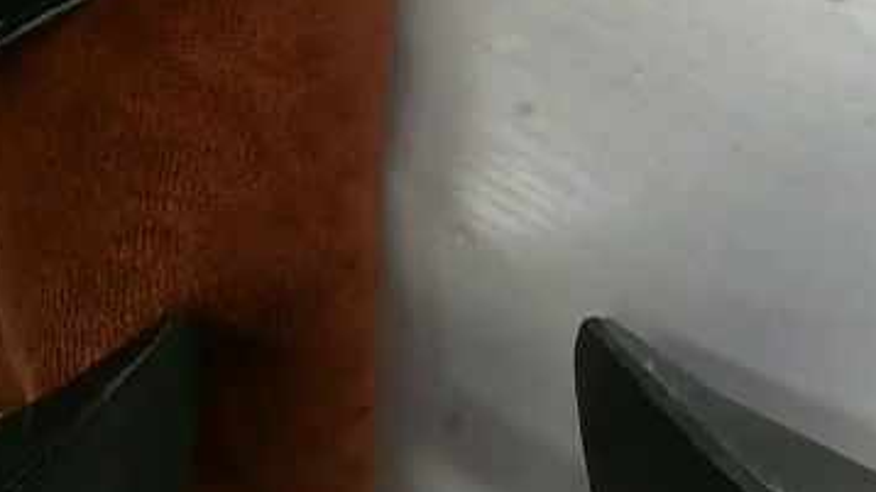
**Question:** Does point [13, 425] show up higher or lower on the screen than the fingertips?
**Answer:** Point [13, 425] is lower in the photo.

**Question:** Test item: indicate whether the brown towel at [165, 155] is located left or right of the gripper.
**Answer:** I'm going with left.

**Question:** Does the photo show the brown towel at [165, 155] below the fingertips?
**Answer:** No.

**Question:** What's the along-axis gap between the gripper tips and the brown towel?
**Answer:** It's 23 mm.

